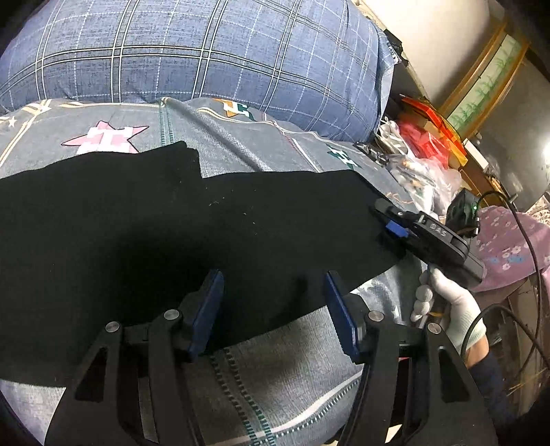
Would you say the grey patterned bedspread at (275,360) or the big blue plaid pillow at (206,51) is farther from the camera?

the big blue plaid pillow

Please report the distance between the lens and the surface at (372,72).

0.502 meters

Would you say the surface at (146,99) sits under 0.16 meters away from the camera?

no

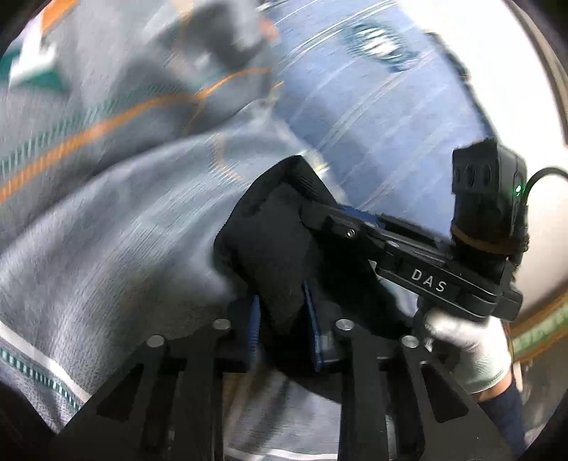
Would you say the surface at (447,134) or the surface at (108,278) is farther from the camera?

the surface at (447,134)

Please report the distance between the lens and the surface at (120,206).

0.108 meters

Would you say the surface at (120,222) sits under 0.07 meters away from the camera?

no

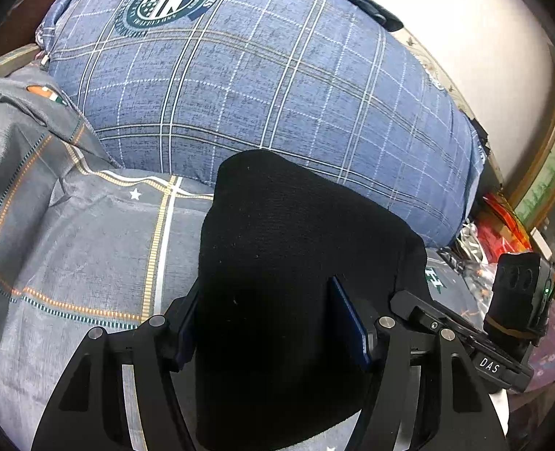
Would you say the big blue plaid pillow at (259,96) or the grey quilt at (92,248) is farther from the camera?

the big blue plaid pillow

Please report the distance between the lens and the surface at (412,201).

0.501 meters

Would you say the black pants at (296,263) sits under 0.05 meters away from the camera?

no

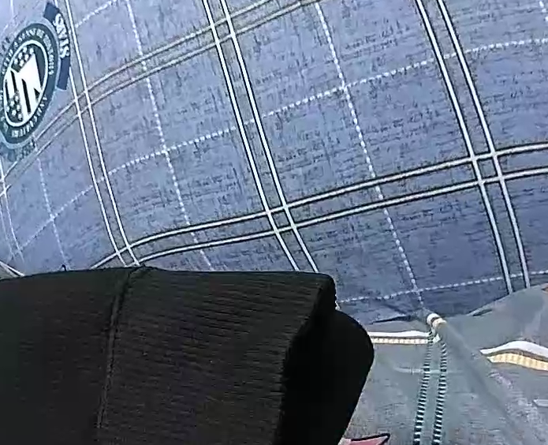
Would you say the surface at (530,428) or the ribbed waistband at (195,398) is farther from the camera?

the surface at (530,428)

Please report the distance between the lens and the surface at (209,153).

0.395 meters

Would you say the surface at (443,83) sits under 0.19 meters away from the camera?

no

